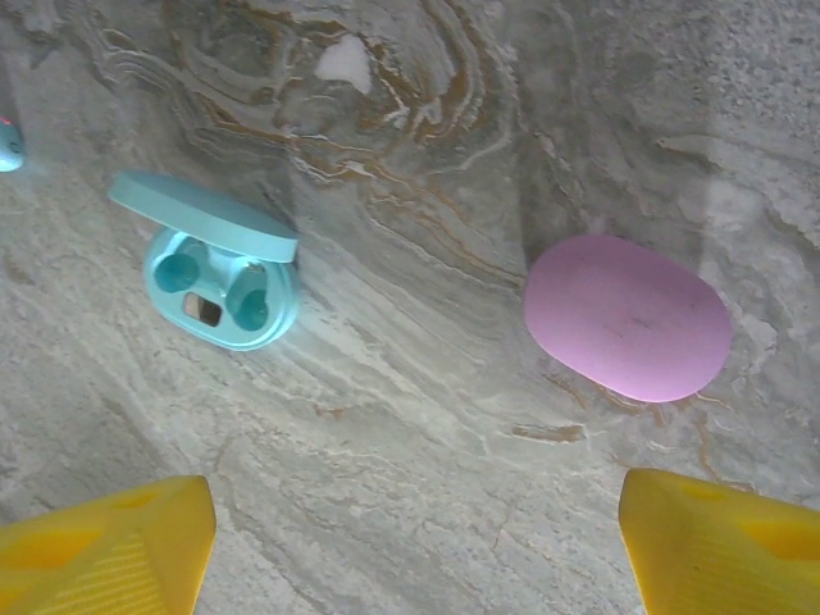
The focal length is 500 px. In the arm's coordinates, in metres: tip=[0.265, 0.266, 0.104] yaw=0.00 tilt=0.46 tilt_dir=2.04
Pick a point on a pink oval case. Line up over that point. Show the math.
Pink oval case: at (616, 310)
Going straight down, the gripper lands at: (468, 398)
Gap right in the image: about 0.046 m
Gap up in the image: about 0.032 m
Image right, in the arm's axes = (cos(yaw), sin(yaw)) = (cos(0.00), sin(0.00)) = (1.000, 0.000)
Image up, in the arm's axes = (-sin(yaw), cos(yaw)) = (0.000, 1.000)
Move = gap right * image right + gap up * image up = 0.046 * (1.000, 0.000) + 0.032 * (0.000, 1.000) = (0.046, 0.032) m
New position = tip + move = (0.265, 0.266) + (0.046, 0.032) = (0.311, 0.298) m
Length of the move = sqrt(0.046^2 + 0.032^2) = 0.056 m
Already lined up (within 0.02 m)? 0.056 >= 0.02, so no
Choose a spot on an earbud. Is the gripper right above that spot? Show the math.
Earbud: at (13, 153)
Going straight down, the gripper lands at: (468, 398)
Gap right in the image: about -0.180 m
Gap up in the image: about 0.097 m
Image right, in the arm's axes = (cos(yaw), sin(yaw)) = (cos(0.00), sin(0.00)) = (1.000, 0.000)
Image up, in the arm's axes = (-sin(yaw), cos(yaw)) = (0.000, 1.000)
Move = gap right * image right + gap up * image up = -0.180 * (1.000, 0.000) + 0.097 * (0.000, 1.000) = (-0.180, 0.097) m
New position = tip + move = (0.265, 0.266) + (-0.180, 0.097) = (0.085, 0.363) m
Length of the move = sqrt((-0.180)^2 + 0.097^2) = 0.204 m
Lined up (within 0.02 m)? 0.204 >= 0.02, so no
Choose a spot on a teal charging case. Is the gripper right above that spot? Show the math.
Teal charging case: at (218, 269)
Going straight down, the gripper lands at: (468, 398)
Gap right in the image: about -0.085 m
Gap up in the image: about 0.047 m
Image right, in the arm's axes = (cos(yaw), sin(yaw)) = (cos(0.00), sin(0.00)) = (1.000, 0.000)
Image up, in the arm's axes = (-sin(yaw), cos(yaw)) = (0.000, 1.000)
Move = gap right * image right + gap up * image up = -0.085 * (1.000, 0.000) + 0.047 * (0.000, 1.000) = (-0.085, 0.047) m
New position = tip + move = (0.265, 0.266) + (-0.085, 0.047) = (0.180, 0.313) m
Length of the move = sqrt((-0.085)^2 + 0.047^2) = 0.097 m
Lined up (within 0.02 m)? 0.097 >= 0.02, so no
